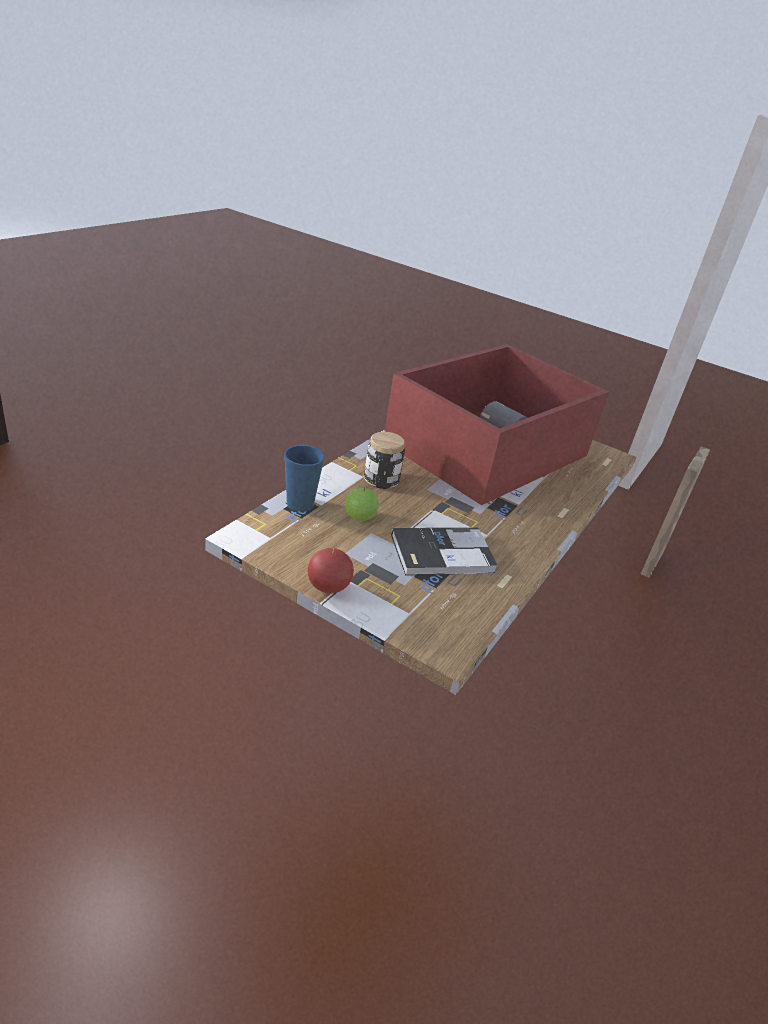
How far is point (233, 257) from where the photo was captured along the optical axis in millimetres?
5554

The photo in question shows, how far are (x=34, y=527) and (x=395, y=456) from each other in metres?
1.714

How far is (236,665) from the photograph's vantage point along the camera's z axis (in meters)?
2.152

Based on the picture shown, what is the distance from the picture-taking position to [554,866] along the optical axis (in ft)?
5.780

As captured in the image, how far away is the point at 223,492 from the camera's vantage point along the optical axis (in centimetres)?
289.5

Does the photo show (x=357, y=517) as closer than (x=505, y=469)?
Yes

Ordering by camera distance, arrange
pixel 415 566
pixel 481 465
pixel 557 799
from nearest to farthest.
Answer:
1. pixel 415 566
2. pixel 481 465
3. pixel 557 799

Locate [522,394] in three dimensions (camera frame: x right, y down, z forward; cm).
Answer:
(34.7, -29.4, 177.8)

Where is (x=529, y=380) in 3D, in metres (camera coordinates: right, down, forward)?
(0.359, -0.324, 1.750)

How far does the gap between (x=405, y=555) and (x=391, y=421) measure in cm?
42.9

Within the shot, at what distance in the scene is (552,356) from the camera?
472.8cm

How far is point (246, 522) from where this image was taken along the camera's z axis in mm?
1303

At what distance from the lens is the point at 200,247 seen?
5651mm

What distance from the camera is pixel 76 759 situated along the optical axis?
1820 mm

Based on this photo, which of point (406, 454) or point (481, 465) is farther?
point (406, 454)

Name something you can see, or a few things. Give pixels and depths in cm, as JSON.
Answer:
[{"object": "book", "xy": [443, 551], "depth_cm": 128.5}, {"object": "cup", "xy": [302, 476], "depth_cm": 130.0}]

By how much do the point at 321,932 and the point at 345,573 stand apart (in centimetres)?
92.7

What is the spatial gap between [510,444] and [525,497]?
0.149 metres
